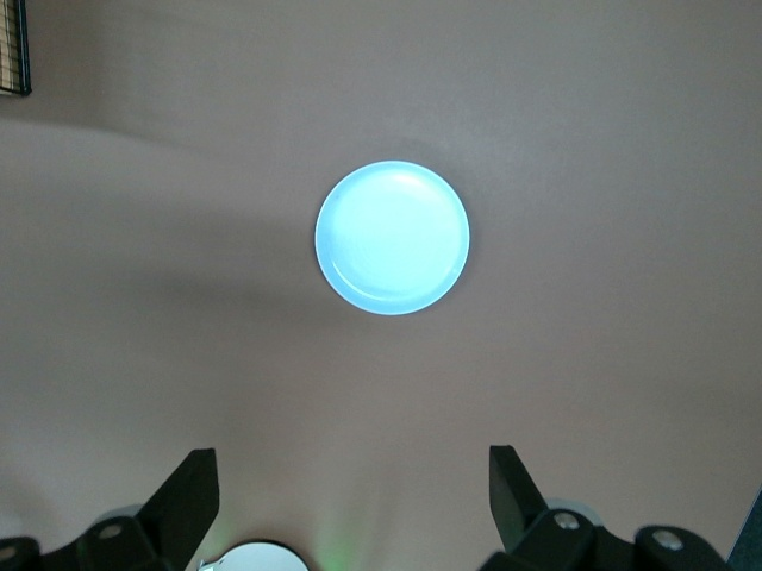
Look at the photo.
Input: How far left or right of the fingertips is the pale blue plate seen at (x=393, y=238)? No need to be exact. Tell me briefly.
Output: Approximately 3 centimetres to the right.
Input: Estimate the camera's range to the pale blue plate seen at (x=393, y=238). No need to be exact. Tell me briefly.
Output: 56 centimetres, roughly.
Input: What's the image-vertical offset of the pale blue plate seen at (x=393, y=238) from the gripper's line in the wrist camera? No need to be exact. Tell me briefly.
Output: Go 7 centimetres up.
